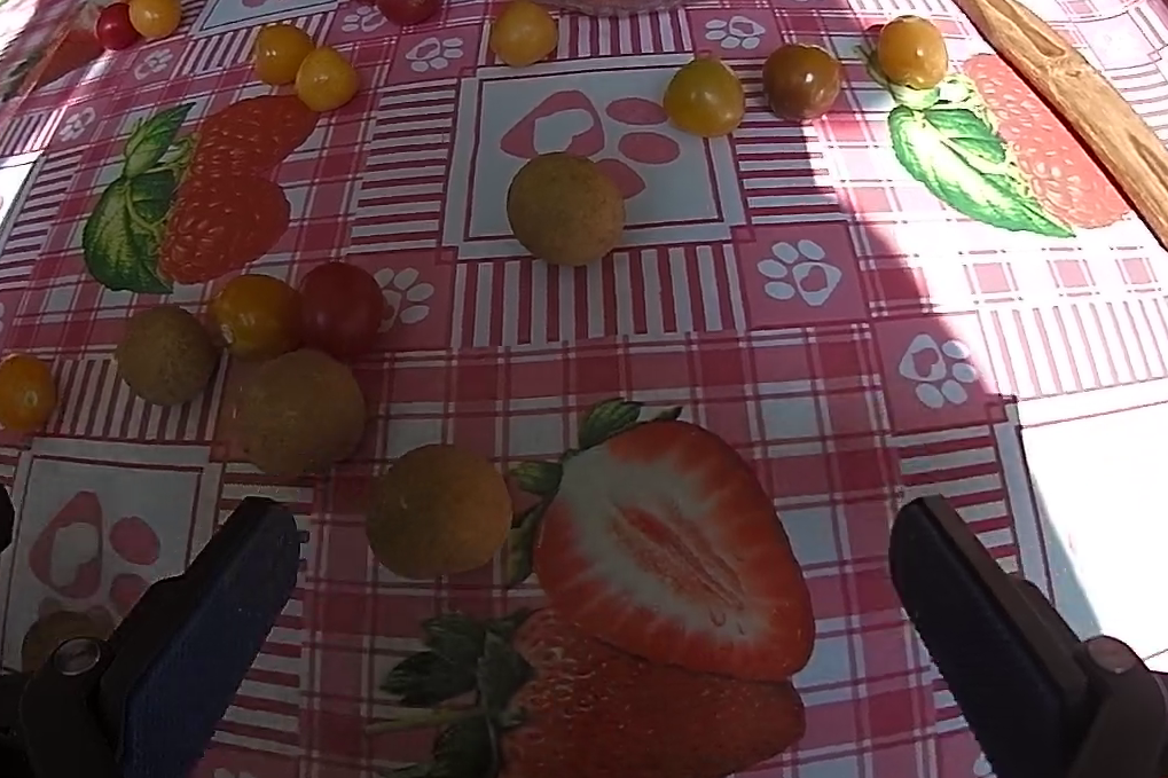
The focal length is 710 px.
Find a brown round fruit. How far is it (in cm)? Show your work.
Pixel: (437, 513)
Edge pixels: (423, 445), (453, 574)
Apparent span = √((453 − 423)² + (574 − 445)²) = 132 px
Real span ≈ 2.5 cm
Distance = focal length × real span / apparent span = 710 × 2.5 / 132 = 13.4 cm
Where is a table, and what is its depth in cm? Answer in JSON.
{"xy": [837, 346], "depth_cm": 15.3}
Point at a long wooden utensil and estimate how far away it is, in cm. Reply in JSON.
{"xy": [1027, 49], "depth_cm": 19.3}
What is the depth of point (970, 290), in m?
0.16
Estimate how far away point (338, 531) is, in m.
0.14
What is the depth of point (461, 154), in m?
0.19
